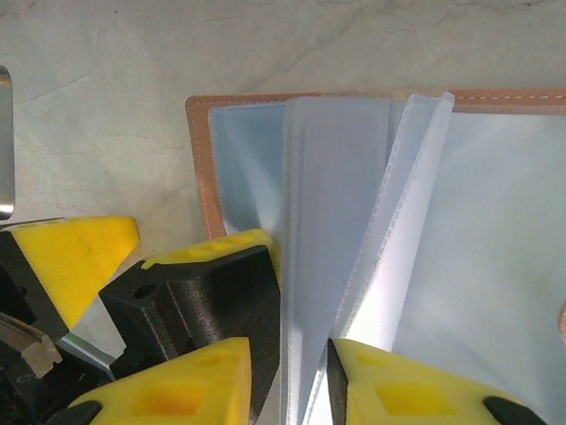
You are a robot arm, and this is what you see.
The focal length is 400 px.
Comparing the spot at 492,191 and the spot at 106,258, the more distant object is the spot at 106,258.
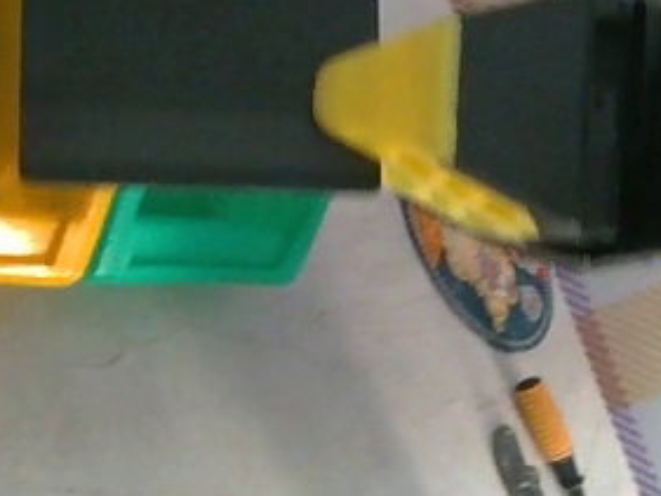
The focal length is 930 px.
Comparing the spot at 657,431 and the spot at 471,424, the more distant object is the spot at 657,431.
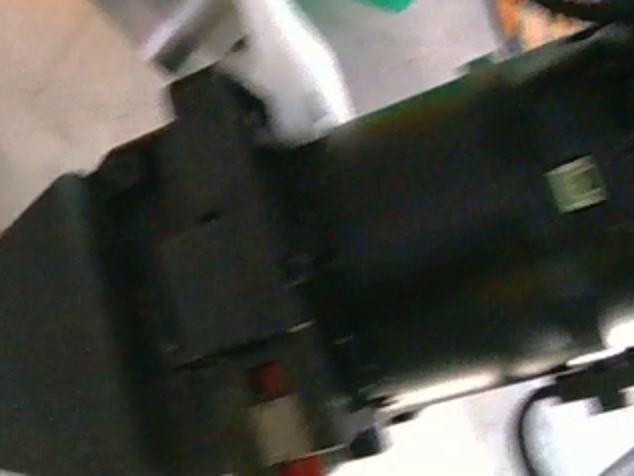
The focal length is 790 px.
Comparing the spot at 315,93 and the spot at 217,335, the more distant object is the spot at 315,93.
